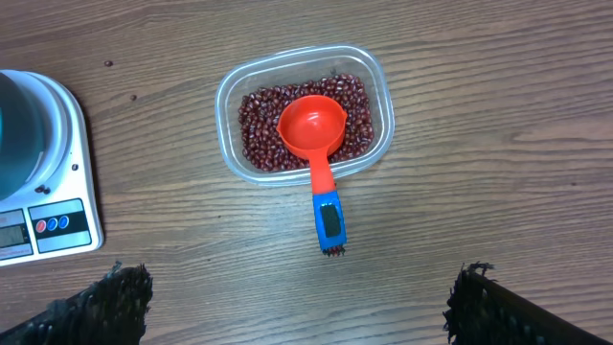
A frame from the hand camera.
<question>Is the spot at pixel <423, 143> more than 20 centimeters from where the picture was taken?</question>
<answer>yes</answer>
